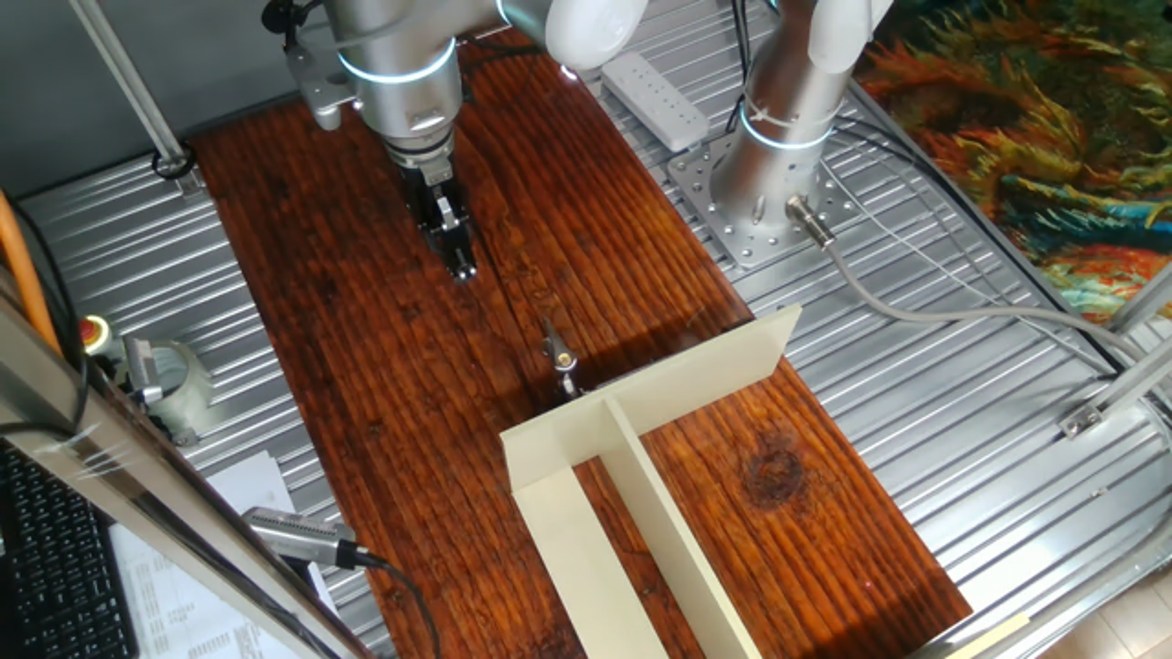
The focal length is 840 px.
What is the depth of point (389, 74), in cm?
70.1
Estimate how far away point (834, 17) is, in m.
0.91
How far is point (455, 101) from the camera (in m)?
0.77
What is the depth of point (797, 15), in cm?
94.1
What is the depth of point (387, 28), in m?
0.66
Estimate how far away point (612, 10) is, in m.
0.65
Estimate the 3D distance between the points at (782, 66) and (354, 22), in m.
0.55
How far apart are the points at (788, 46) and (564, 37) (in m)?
0.44
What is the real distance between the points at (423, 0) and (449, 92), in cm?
10.9
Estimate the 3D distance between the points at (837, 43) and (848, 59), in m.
0.06
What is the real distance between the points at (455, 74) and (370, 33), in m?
0.10
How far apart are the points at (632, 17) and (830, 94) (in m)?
0.45
